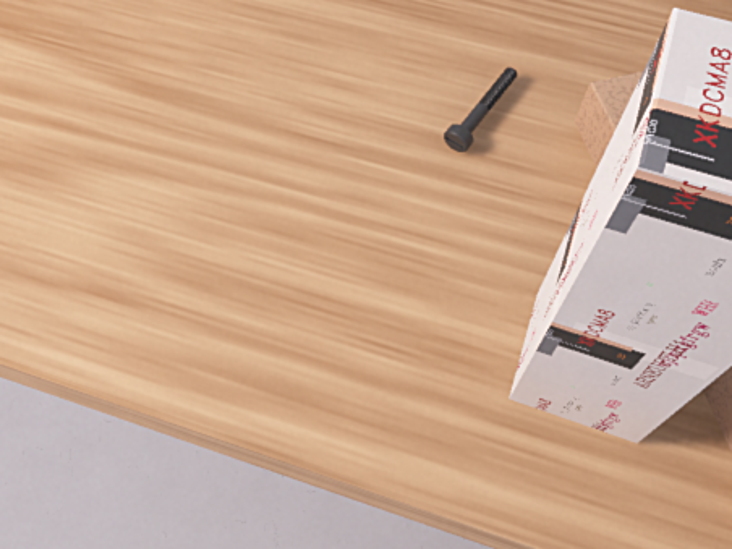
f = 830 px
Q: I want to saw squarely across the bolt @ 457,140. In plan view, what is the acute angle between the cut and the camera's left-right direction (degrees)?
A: 35 degrees
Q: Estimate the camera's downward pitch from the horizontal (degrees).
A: 66 degrees
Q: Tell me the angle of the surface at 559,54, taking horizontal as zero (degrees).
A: 0 degrees
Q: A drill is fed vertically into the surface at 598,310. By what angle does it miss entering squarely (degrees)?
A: 90 degrees
